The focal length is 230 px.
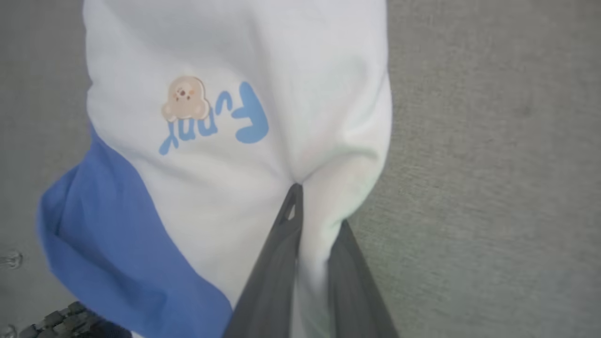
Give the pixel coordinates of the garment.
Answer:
(225, 188)

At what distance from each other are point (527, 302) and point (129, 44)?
25.0 cm

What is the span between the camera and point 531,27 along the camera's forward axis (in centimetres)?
12.0

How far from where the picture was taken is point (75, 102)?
0.155 meters

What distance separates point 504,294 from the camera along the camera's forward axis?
110mm

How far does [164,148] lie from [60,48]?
138 millimetres

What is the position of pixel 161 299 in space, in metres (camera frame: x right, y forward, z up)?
(-0.075, 0.123, -0.071)

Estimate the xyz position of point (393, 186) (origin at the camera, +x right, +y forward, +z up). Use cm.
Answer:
(4.9, 12.2, -1.0)

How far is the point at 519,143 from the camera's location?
0.117 metres

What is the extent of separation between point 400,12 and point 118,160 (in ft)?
0.606

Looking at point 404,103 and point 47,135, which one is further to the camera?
point 47,135

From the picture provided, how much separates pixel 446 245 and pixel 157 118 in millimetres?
166

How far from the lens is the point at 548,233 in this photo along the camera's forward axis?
0.110 m

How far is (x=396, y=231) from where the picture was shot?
0.395 ft

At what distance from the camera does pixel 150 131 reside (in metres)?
0.125

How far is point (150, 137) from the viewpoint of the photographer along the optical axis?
0.124 meters

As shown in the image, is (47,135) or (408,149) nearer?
(408,149)

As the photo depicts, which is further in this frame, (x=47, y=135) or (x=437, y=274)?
(x=47, y=135)
